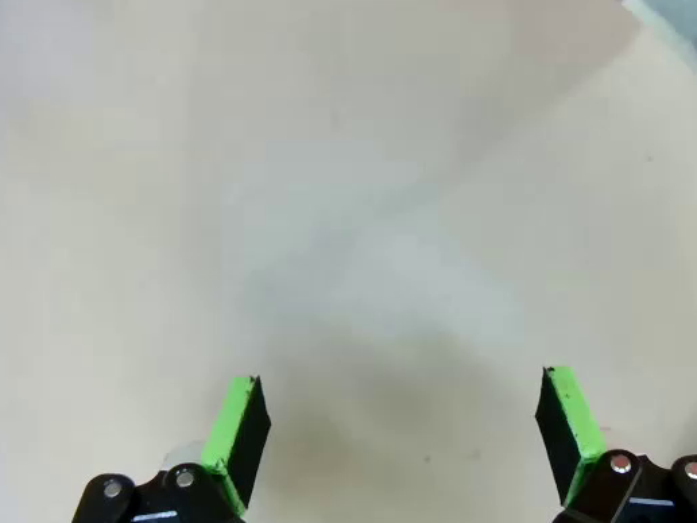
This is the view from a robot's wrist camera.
Please compute the straight-line distance between point column 80, row 321 and point column 266, row 26. Answer in cm. Format: JSON
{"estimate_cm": 19.5}
Report the point-to-point distance between point column 604, row 99 and point column 159, row 148. Answer in cm. Format: JSON
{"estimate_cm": 26.9}
Estimate depth: point column 151, row 150. Answer in cm. Format: JSON
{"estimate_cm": 24.9}
How far does point column 302, row 301 sit from point column 151, row 150? Answer in cm. Format: JSON
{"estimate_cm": 11.6}
What is the distance between the camera and point column 604, row 99? Answer in cm. Format: JSON
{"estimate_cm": 27.1}
For this image, determine the depth of point column 158, row 84. Answer in cm. Format: JSON
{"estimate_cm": 25.3}
Give the depth of point column 80, row 321 relative to the camera. Answer in cm. Format: JSON
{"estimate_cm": 23.9}
Depth to point column 159, row 148, please. Answer in cm. Format: JSON
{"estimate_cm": 25.0}
